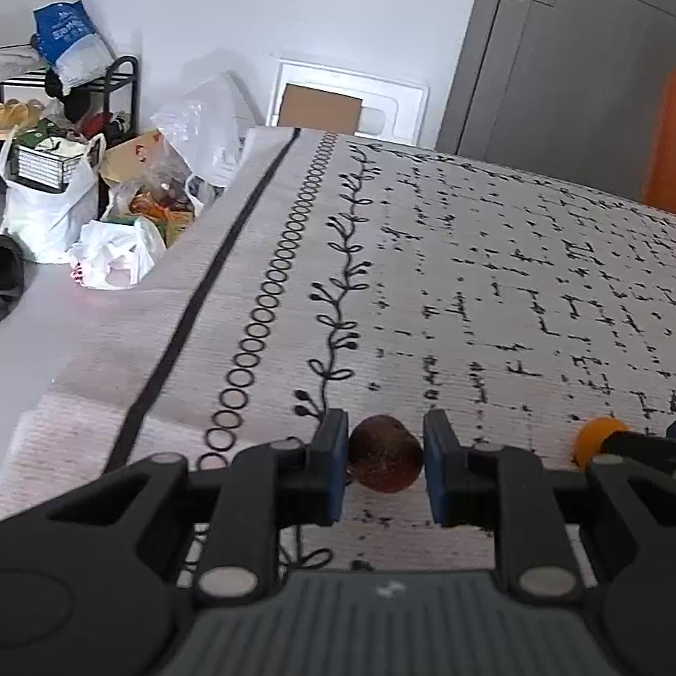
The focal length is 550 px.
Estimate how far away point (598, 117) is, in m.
1.642
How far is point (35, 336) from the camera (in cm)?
113.6
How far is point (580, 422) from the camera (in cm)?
23.1
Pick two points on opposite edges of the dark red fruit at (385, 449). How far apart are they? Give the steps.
Physical span ≈ 2.1 cm
Edges: (385, 416), (385, 492)
Span in the image = 492 − 416 = 76 px
